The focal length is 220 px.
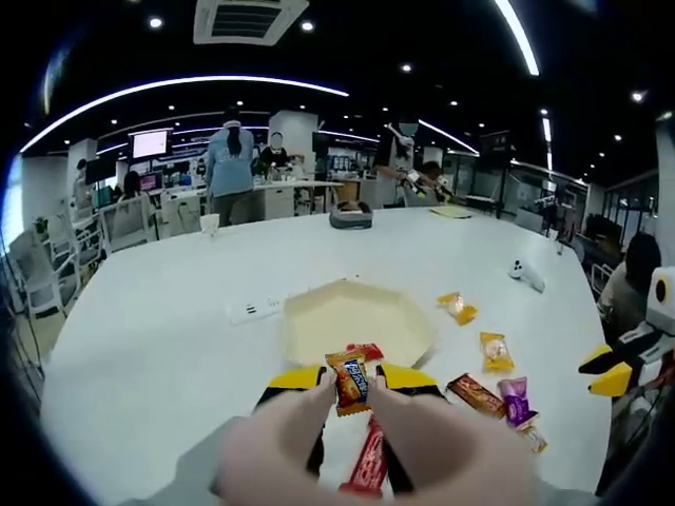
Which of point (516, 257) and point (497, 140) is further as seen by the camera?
point (497, 140)

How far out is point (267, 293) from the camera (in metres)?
0.391

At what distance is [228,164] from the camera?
1501 millimetres

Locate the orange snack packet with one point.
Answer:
(350, 381)

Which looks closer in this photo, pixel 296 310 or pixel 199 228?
pixel 296 310

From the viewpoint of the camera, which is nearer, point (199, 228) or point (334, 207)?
point (334, 207)

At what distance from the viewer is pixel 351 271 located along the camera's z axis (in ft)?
1.633

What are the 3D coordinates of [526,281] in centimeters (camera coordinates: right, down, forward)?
(51.8, 6.2, 48.2)

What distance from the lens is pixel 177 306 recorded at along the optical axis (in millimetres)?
315

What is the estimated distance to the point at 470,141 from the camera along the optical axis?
14.879ft

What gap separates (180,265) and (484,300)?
723 mm

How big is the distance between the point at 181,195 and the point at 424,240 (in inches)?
97.66

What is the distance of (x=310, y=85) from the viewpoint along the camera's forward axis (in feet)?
9.637

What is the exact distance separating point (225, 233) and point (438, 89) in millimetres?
4318

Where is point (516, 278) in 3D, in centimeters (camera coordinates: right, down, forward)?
(48.8, 5.3, 50.2)

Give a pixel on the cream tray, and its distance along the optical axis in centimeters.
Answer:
(317, 316), 33.3 centimeters

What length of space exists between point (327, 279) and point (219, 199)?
1.610 meters

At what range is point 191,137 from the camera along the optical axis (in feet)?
13.307

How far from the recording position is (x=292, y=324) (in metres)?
0.300
